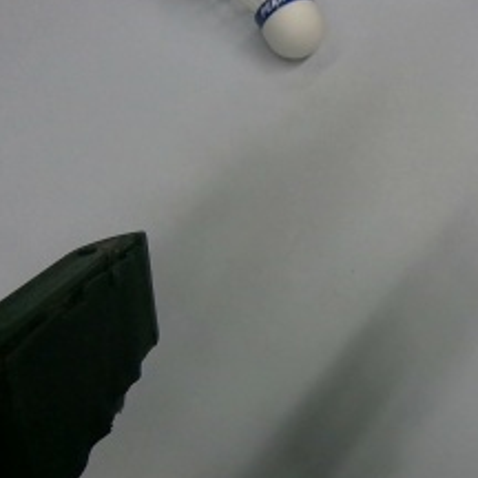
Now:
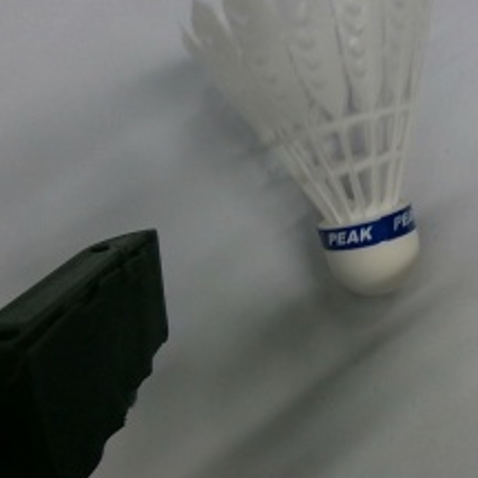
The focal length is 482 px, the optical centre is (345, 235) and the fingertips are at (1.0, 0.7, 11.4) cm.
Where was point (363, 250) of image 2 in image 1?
[282, 11]
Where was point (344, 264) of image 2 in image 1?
[272, 31]
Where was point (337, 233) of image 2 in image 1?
[264, 5]
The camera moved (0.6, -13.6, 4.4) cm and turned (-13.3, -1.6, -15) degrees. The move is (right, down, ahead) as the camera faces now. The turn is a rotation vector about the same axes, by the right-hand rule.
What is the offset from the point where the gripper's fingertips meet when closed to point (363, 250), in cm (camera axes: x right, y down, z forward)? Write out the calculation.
In image 1: (282, 11)
Lens distortion: small
Without the rotation = (282, 11) rotated by (13.3, 1.6, 15) degrees = (372, -152)
Parallax in y = -152 - 250 = -402 px
Pixels from centre = -152 - 235 = -387 px
Depth = (focal length * move down - pixels from centre * move ahead) / parallax = (482 * (-13.6) - (-387) * 4.4) / (-402) = (-6555.2 - (-1702.8)) / (-402) = -4852.4 / (-402) = 12.1 cm
Right of the camera = (x - centre x) * depth / focal length = (363 - 345) * 12.1 / 482 = 0.5 cm
Down from the camera = (y - centre y) * depth / focal length = (250 - 235) * 12.1 / 482 = 0.4 cm
Offset = (right, down, depth) - fingertips = (0.5, 0.4, 12.1) - (1.0, 0.7, 11.4) = (-0.5, -0.3, 0.7) cm
If I closed now, would that point be between the fingertips? maybe
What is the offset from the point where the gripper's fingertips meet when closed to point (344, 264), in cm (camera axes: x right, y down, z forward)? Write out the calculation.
In image 1: (272, 31)
Lens distortion: small
Without the rotation = (272, 31) rotated by (13.3, 1.6, 15) degrees = (355, -129)
Parallax in y = -129 - 264 = -393 px
Pixels from centre = -129 - 235 = -364 px
Depth = (focal length * move down - pixels from centre * move ahead) / parallax = (482 * (-13.6) - (-364) * 4.4) / (-393) = (-6555.2 - (-1601.6)) / (-393) = -4953.6 / (-393) = 12.6 cm
Right of the camera = (x - centre x) * depth / focal length = (344 - 345) * 12.6 / 482 = 0.0 cm
Down from the camera = (y - centre y) * depth / focal length = (264 - 235) * 12.6 / 482 = 0.8 cm
Offset = (right, down, depth) - fingertips = (0.0, 0.8, 12.6) - (1.0, 0.7, 11.4) = (-1.0, 0.1, 1.2) cm
If I closed now, would that point be between the fingertips? maybe
